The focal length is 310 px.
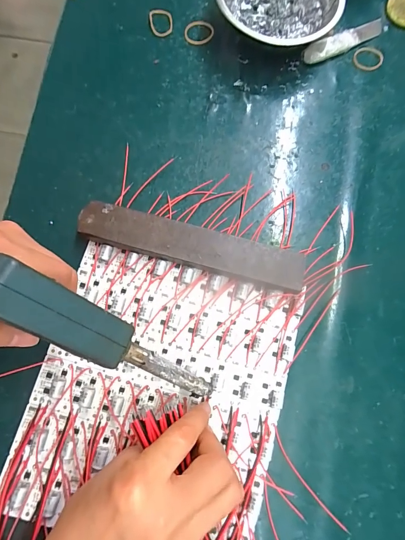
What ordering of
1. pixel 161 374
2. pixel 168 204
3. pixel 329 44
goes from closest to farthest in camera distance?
pixel 161 374 → pixel 168 204 → pixel 329 44

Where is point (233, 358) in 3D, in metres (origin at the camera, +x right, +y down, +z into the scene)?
(0.027, 0.077, 0.270)

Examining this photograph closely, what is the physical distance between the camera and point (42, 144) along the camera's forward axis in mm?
312

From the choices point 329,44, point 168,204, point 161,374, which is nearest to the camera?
point 161,374

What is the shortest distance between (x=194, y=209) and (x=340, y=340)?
17.9cm

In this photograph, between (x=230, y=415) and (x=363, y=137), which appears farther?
(x=363, y=137)

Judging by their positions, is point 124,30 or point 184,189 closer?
point 184,189

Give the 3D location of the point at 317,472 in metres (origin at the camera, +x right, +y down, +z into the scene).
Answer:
(0.095, 0.167, 0.257)

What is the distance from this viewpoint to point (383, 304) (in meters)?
0.28

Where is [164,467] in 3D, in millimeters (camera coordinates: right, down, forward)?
(-23, 120, 189)

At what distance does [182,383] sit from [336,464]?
0.509ft

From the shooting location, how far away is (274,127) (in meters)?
0.31

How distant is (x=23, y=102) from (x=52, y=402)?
52.70 inches

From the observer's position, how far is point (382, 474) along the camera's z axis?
10.16 inches

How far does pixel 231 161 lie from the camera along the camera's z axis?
307 mm

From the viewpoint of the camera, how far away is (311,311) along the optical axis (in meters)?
0.28

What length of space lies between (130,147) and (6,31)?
1503 mm

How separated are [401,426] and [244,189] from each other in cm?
24.8

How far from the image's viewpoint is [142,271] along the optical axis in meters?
0.28

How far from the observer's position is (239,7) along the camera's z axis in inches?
12.88

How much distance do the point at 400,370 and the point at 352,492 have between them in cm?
10.7

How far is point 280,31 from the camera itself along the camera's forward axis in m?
0.33
